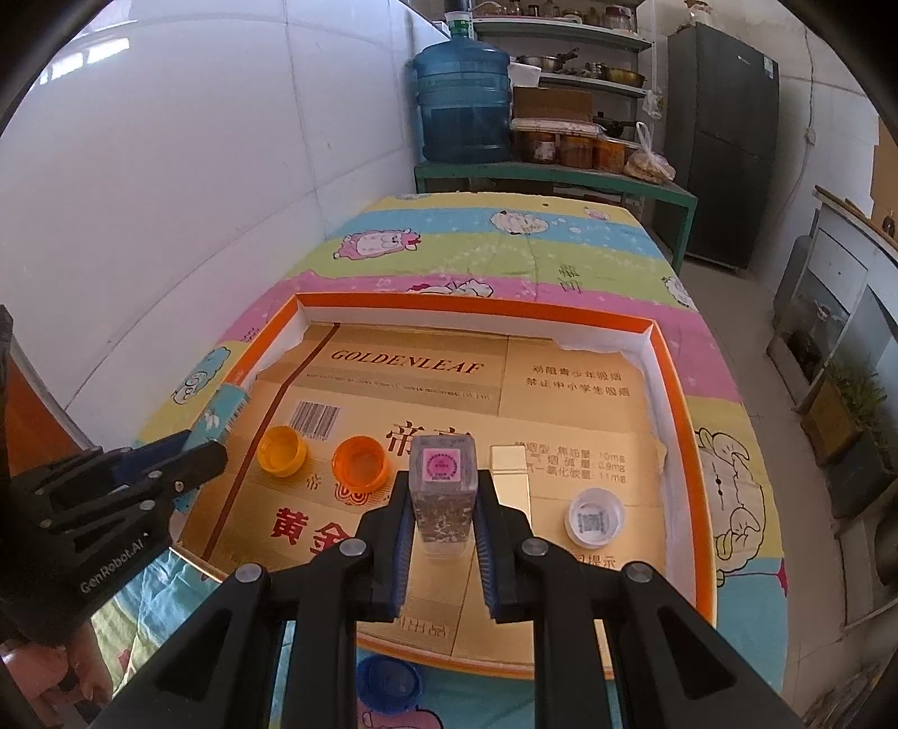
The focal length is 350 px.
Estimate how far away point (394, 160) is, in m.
0.676
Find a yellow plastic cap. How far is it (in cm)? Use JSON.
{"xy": [283, 450], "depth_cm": 18.8}
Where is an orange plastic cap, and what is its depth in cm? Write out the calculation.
Pixel: (360, 461)
Opposite edges: (332, 474), (387, 456)
Span in the image = √((387 − 332)² + (474 − 456)²) = 58 px
Physical span ≈ 3.1 cm
Depth = focal length × physical span ÷ span in the image = 350 × 3.1 ÷ 58 = 18.7 cm
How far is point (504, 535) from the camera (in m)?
0.084
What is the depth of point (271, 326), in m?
0.251
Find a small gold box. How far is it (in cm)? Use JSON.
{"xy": [510, 470], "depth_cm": 16.2}
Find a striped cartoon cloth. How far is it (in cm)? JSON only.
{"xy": [505, 245], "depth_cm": 39.1}
